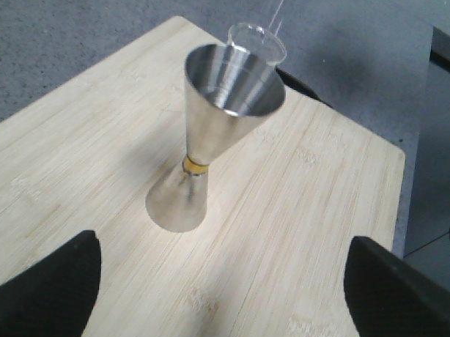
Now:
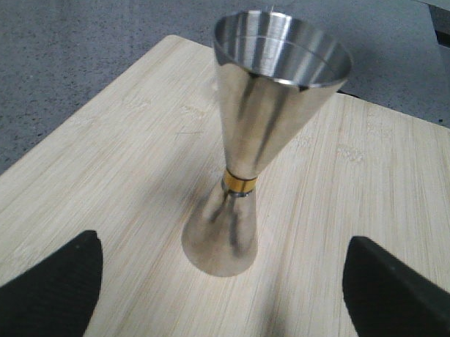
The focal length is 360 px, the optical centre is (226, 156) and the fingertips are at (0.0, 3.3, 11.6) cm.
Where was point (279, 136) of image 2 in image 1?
[224, 142]
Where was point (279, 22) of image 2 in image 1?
[240, 54]
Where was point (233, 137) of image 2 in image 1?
[192, 135]
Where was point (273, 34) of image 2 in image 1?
[234, 62]
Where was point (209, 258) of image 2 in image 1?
[164, 216]
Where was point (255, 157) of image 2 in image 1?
[207, 152]
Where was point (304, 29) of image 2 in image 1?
[259, 63]
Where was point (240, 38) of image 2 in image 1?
[208, 63]
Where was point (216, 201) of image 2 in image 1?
[176, 175]
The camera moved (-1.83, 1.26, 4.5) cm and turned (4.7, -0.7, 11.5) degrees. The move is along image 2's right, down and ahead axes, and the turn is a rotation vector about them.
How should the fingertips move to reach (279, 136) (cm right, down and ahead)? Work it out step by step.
Match in image 1: (224, 142)
Lens distortion: small
Without the rotation = (224, 142) rotated by (-4.7, 0.7, -11.5) degrees = (229, 172)
Shift in x = 229 - 279 = -50 px
Pixels from centre = 229 - 226 = 3 px
Depth = (focal length × move right - pixels from centre × move ahead) / shift = (360 × (-1.83) - 3 × 4.5) / (-50) = (-658.8 - 13.5) / (-50) = -672.3 / (-50) = 13.4 cm
Right of the camera = (x - centre x) × depth / focal length = (279 - 226) × 13.4 / 360 = 2.0 cm
Down from the camera = (y - centre y) × depth / focal length = (136 - 156) × 13.4 / 360 = -0.7 cm
From the fingertips = (right, down, depth) - fingertips = (2.0, -0.7, 13.4) - (0.0, 3.3, 11.6) = (2.0, -4.0, 1.8) cm
Would the fingertips close on that exact spot? no
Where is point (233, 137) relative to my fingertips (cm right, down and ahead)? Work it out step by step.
Match in image 1: (192, 135)
Lens distortion: small
Without the rotation = (192, 135) rotated by (-4.7, 0.7, -11.5) degrees = (196, 171)
Shift in x = 196 - 233 = -37 px
Pixels from centre = 196 - 226 = -30 px
Depth = (focal length × move right - pixels from centre × move ahead) / shift = (360 × (-1.83) - (-30) × 4.5) / (-37) = (-658.8 - (-135)) / (-37) = -523.8 / (-37) = 14.2 cm
Right of the camera = (x - centre x) × depth / focal length = (233 - 226) × 14.2 / 360 = 0.3 cm
Down from the camera = (y - centre y) × depth / focal length = (137 - 156) × 14.2 / 360 = -0.7 cm
From the fingertips = (right, down, depth) - fingertips = (0.3, -0.7, 14.2) - (0.0, 3.3, 11.6) = (0.3, -4.0, 2.6) cm
Would the fingertips close on that exact spot? no
